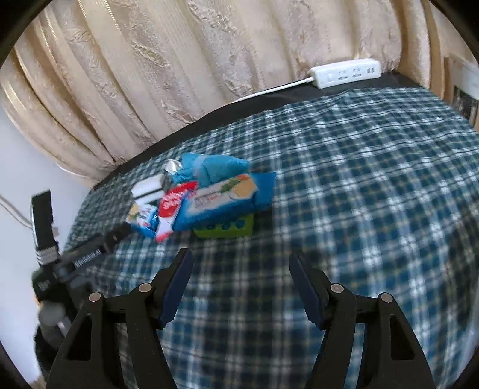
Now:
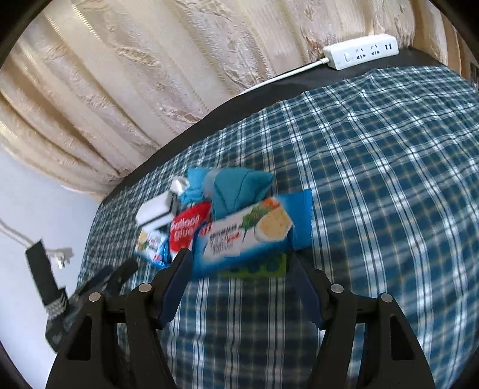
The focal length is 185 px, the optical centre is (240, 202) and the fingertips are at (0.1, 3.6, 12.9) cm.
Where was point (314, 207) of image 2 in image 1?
[279, 186]
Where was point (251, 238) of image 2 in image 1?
[225, 197]
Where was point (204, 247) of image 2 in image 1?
[189, 206]
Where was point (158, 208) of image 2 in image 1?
[152, 185]
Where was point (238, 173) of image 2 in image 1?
[222, 158]
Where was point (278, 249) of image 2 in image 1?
[245, 205]
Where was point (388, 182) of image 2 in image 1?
[341, 171]
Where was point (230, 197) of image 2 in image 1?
[214, 173]
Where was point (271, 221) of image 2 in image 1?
[242, 187]
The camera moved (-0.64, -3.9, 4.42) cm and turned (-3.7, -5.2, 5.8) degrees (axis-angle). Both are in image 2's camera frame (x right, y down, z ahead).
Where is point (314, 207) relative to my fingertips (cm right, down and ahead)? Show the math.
In image 1: (279, 186)
Lens distortion: small
With the camera's turn undone = (279, 186) rotated by (3.7, 5.2, -5.8) degrees = (295, 169)
Parallax in y = 169 - 207 = -38 px
Pixels from centre = 169 - 202 = -33 px
Depth = (focal length * move down - pixels from centre * move ahead) / parallax = (185 * (-3.9) - (-33) * 4.42) / (-38) = (-721.5 - (-145.86)) / (-38) = -575.64 / (-38) = 15.1 cm
Right of the camera ~ 6.5 cm
Down from the camera ~ 0.4 cm
From the fingertips = (right, down, depth) - fingertips = (6.5, 0.4, 15.1) - (0.1, 3.6, 12.9) = (6.4, -3.2, 2.2) cm
Would the fingertips close on that exact spot? no
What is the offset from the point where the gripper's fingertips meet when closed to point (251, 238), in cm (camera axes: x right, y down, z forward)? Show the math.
In image 1: (225, 197)
Lens distortion: small
With the camera's turn undone = (225, 197) rotated by (3.7, 5.2, -5.8) degrees = (241, 186)
Parallax in y = 186 - 238 = -52 px
Pixels from centre = 186 - 202 = -16 px
Depth = (focal length * move down - pixels from centre * move ahead) / parallax = (185 * (-3.9) - (-16) * 4.42) / (-52) = (-721.5 - (-70.72)) / (-52) = -650.78 / (-52) = 12.5 cm
Right of the camera = (x - centre x) * depth / focal length = (251 - 240) * 12.5 / 185 = 0.7 cm
Down from the camera = (y - centre y) * depth / focal length = (238 - 202) * 12.5 / 185 = 2.4 cm
From the fingertips = (right, down, depth) - fingertips = (0.7, 2.4, 12.5) - (0.1, 3.6, 12.9) = (0.6, -1.2, -0.4) cm
Would the fingertips close on that exact spot? maybe
